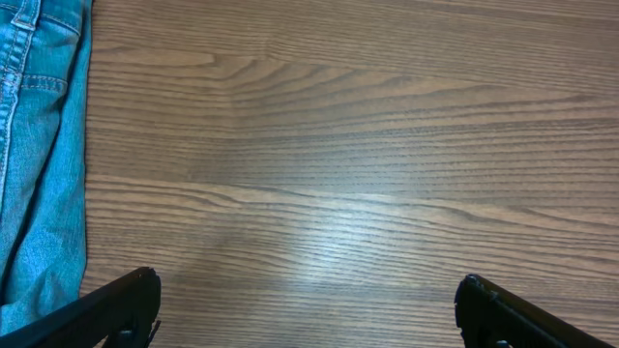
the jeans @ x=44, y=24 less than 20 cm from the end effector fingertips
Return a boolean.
false
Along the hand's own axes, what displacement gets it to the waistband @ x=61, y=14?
left 19.8 cm; up 7.8 cm; forward 20.7 cm
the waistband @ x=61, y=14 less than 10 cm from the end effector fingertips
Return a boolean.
false
